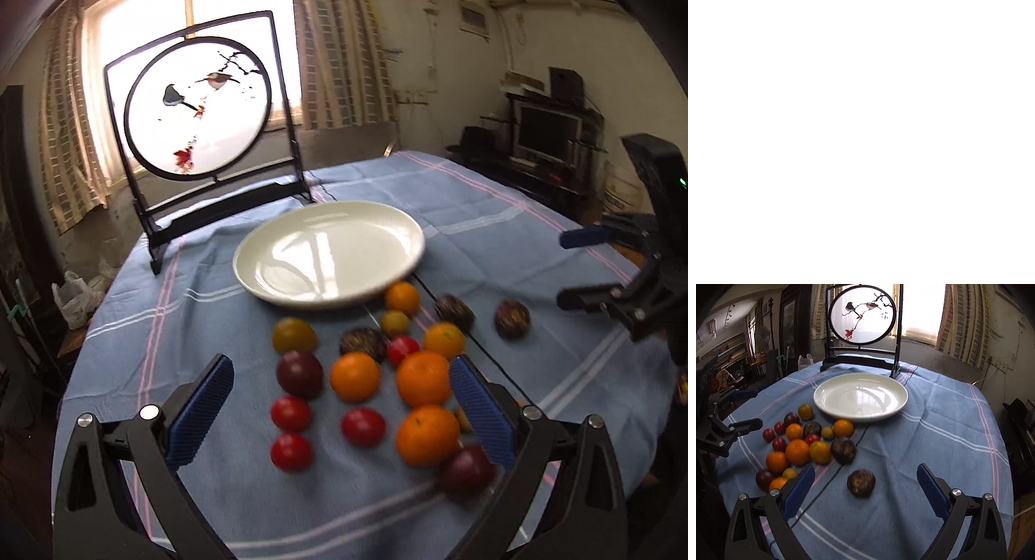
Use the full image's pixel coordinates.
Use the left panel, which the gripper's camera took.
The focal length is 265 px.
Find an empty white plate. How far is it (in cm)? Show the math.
Pixel: (332, 254)
Opposite edges: (233, 271), (425, 238)
Size in the image = sqrt((425 - 233)**2 + (271 - 238)**2) = 195 px
True size ~ 24.4 cm
Distance from the camera = focal length * true size / size in the image = 265 * 24.4 / 195 = 33.2 cm
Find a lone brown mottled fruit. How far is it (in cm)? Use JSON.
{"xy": [511, 319], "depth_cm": 21.5}
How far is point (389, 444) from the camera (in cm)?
16.4
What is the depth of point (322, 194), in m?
0.58
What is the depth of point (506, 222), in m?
0.39
